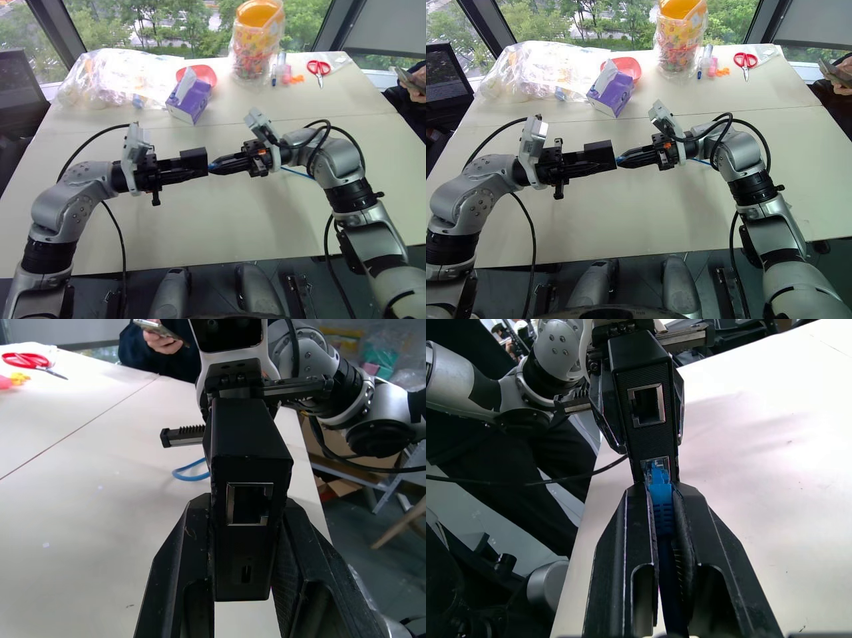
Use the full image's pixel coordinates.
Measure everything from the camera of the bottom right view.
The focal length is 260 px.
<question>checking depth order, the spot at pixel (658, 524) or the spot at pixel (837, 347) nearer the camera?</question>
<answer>spot at pixel (658, 524)</answer>
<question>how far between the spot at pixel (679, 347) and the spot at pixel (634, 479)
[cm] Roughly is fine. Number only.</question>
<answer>8</answer>
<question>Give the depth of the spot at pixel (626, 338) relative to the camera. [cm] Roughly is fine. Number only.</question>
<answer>11</answer>
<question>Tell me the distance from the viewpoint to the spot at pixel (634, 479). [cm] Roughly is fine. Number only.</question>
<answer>11</answer>
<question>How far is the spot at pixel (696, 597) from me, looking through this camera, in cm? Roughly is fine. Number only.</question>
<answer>6</answer>
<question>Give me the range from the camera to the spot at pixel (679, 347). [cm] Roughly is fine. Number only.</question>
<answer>14</answer>
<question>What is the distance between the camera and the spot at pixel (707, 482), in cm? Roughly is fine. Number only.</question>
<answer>28</answer>
